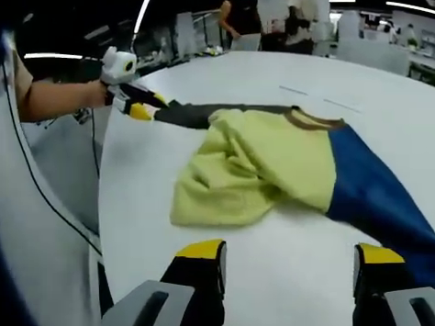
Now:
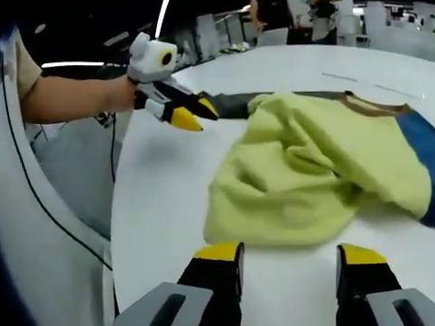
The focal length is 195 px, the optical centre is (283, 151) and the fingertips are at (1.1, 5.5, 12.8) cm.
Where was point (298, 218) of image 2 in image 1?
[231, 207]
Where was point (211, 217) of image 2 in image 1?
[176, 206]
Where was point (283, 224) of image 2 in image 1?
[220, 210]
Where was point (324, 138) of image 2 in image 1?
[252, 152]
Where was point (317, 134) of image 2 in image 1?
[248, 149]
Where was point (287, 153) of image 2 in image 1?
[227, 161]
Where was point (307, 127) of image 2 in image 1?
[241, 143]
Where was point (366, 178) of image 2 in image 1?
[278, 181]
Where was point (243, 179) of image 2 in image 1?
[196, 179]
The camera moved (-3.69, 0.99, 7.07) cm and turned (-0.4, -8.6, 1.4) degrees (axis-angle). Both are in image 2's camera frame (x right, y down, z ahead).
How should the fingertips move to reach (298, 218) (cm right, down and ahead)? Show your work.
In image 1: (231, 207)
Lens distortion: too large to triangulate
Depth by eye ≈ 14.6 cm
Right of the camera ≈ 1.2 cm
Down from the camera ≈ 5.3 cm
From the fingertips = (right, down, depth) − fingertips = (1.2, 5.3, 14.6) − (1.1, 5.5, 12.8) = (0.1, -0.2, 1.8) cm
Between the fingers? no
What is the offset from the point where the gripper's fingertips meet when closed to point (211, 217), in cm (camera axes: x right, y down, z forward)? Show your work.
In image 1: (176, 206)
Lens distortion: too large to triangulate
Depth by eye ≈ 16.8 cm
Right of the camera ≈ -6.8 cm
Down from the camera ≈ 6.2 cm
From the fingertips = (right, down, depth) − fingertips = (-6.8, 6.2, 16.8) − (1.1, 5.5, 12.8) = (-7.9, 0.7, 4.0) cm
Between the fingers? no
